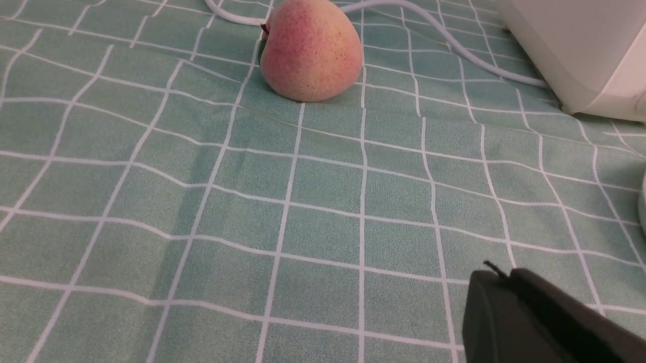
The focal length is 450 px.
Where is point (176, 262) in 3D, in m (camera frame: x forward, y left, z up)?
(0.236, 0.077, -0.039)

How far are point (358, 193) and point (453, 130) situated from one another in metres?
0.119

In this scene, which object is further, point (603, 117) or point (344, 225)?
point (603, 117)

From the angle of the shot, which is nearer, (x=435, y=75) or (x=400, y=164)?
(x=400, y=164)

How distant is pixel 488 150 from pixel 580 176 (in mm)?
75

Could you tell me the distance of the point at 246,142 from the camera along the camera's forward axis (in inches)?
12.12

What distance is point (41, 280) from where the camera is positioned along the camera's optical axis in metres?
0.216

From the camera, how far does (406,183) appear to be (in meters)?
0.313

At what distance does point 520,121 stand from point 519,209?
11.2 cm

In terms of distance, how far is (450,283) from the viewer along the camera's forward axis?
0.855 feet

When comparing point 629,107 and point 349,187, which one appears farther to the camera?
point 629,107

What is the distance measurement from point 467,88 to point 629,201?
6.27 inches

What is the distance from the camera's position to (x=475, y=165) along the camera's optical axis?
1.127 feet

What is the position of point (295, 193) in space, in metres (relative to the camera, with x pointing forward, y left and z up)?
(0.286, 0.019, -0.004)

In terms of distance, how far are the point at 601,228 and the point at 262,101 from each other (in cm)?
25.9

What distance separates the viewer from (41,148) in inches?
10.58

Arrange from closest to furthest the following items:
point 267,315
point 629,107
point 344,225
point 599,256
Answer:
point 267,315, point 344,225, point 599,256, point 629,107

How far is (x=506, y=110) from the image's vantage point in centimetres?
40.5

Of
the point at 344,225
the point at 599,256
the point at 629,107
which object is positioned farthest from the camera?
the point at 629,107

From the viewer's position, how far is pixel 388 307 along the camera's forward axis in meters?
0.242

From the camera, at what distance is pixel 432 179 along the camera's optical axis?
12.65 inches

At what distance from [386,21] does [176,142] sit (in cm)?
28.5

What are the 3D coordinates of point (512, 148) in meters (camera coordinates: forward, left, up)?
(0.364, -0.149, 0.031)
